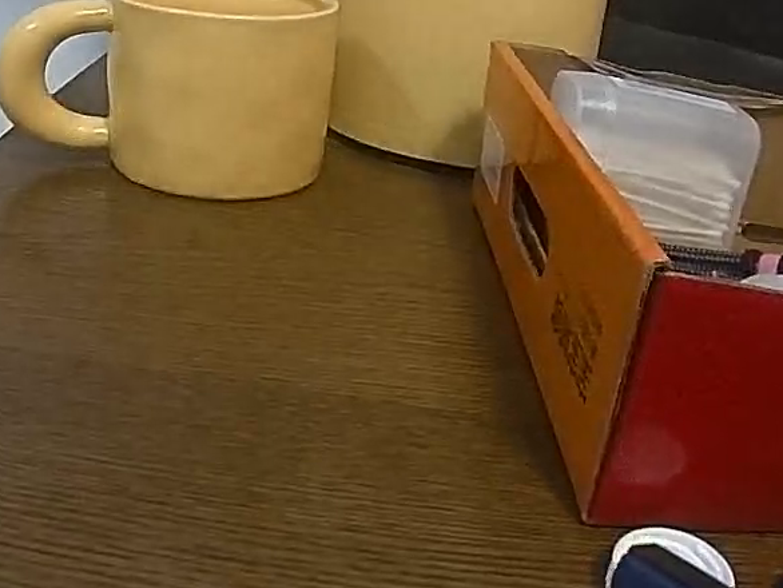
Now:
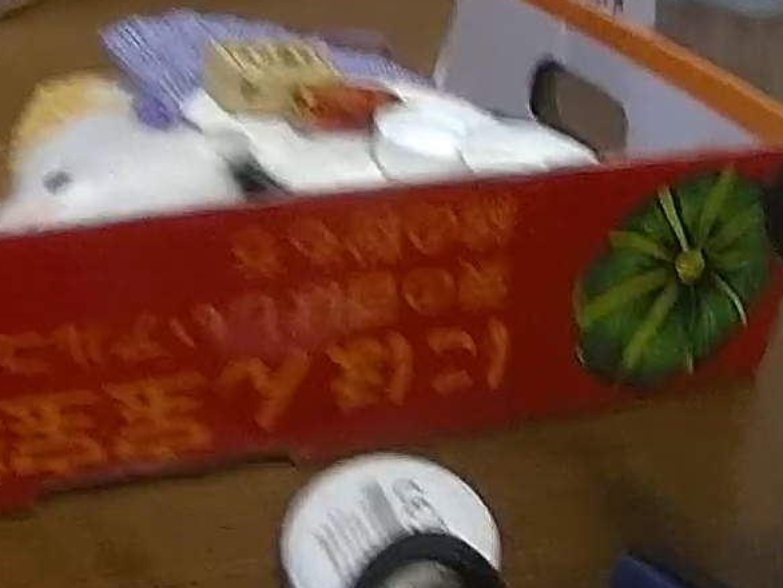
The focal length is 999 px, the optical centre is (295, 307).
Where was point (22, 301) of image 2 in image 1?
out of view
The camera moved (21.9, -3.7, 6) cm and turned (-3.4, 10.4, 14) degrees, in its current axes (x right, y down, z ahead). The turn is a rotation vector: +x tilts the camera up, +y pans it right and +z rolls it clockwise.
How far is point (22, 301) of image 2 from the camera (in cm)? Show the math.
In image 1: out of view, so can't triangulate
Estimated depth ≈ 18.1 cm
